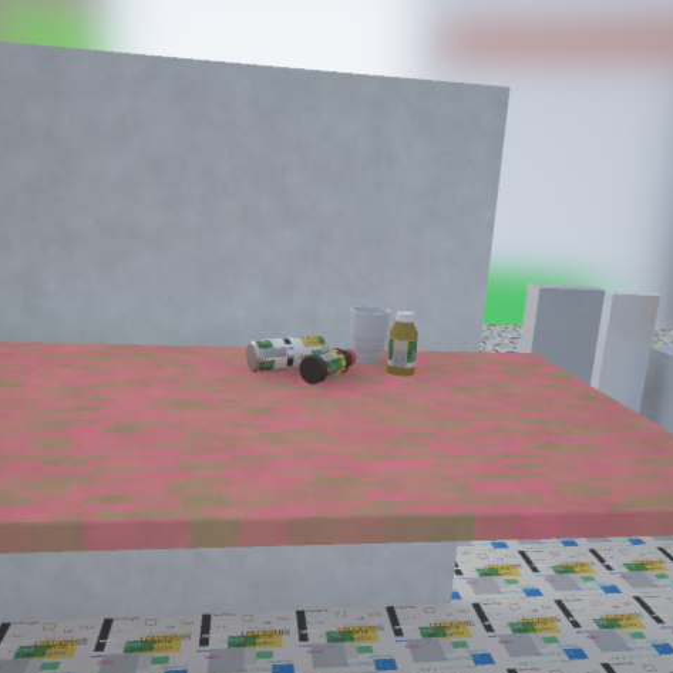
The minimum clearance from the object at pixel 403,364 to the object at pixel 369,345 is 2.5 cm.
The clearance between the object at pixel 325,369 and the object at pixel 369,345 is 4.4 cm.
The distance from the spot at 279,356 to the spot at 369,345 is 17.5 cm.
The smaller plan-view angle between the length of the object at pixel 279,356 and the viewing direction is 60°.
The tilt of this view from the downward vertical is 77°.
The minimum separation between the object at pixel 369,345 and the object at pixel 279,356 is 6.2 cm.
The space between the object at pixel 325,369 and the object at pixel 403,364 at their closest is 5.5 cm.
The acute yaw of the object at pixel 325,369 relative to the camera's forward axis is 33°.
